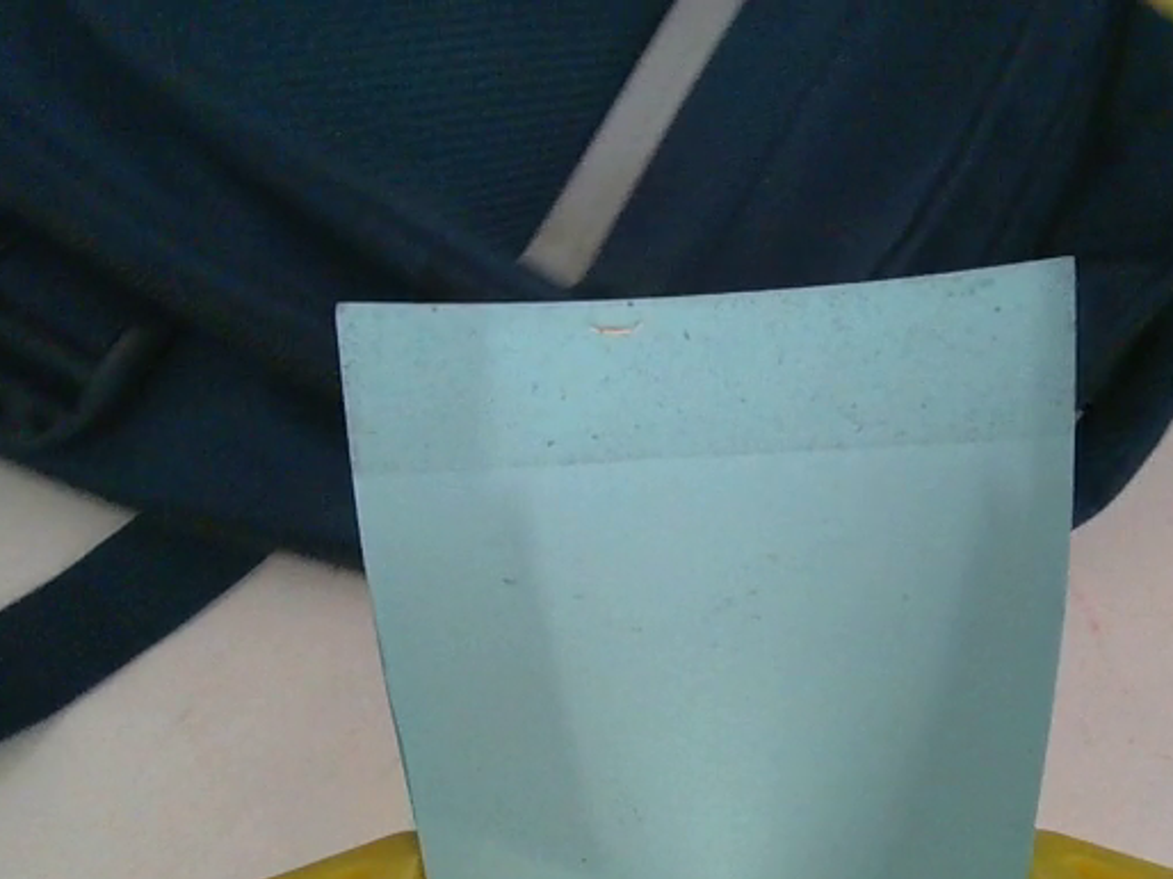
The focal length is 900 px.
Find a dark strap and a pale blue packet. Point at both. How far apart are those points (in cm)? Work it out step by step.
Dark strap: pixel (90, 617), depth ~ 18.7 cm
Pale blue packet: pixel (717, 640), depth ~ 9.2 cm
Offset in the image plane ~ 13.1 cm
Depth offset = 18.7 - 9.2 = 9.5 cm
Total distance = sqrt(offset in the image plane**2 + depth offset**2) = sqrt(13.1**2 + 9.5**2) = 16.2 cm
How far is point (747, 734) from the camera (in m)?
0.093
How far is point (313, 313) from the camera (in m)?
0.148
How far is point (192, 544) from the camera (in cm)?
19.5
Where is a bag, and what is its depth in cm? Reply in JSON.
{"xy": [888, 138], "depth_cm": 17.5}
